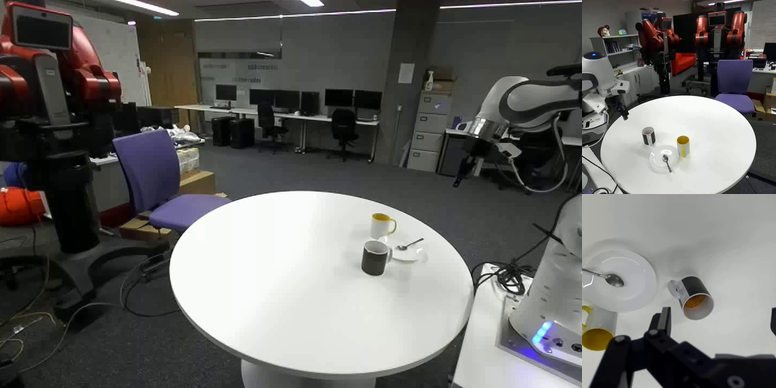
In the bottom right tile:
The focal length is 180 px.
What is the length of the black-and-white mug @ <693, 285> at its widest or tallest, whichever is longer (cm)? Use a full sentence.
Based on the photo, the length of the black-and-white mug @ <693, 285> is estimated at 12.8 cm.
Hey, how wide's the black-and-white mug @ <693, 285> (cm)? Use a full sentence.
The width of the black-and-white mug @ <693, 285> is 8.2 cm.
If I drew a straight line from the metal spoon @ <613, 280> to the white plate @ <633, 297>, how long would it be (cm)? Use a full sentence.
The Euclidean distance from the metal spoon @ <613, 280> to the white plate @ <633, 297> measures 7.9 cm.
